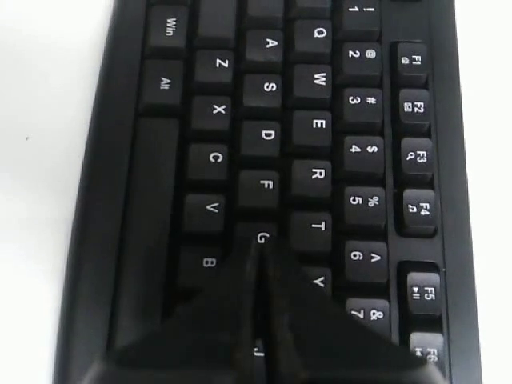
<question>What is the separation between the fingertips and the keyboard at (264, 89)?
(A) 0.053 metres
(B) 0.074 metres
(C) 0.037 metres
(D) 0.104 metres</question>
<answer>B</answer>
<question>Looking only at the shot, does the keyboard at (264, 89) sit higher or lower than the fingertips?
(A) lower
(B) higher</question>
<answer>B</answer>
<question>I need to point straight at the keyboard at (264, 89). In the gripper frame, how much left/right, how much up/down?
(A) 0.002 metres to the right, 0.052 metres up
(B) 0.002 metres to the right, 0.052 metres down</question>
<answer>A</answer>
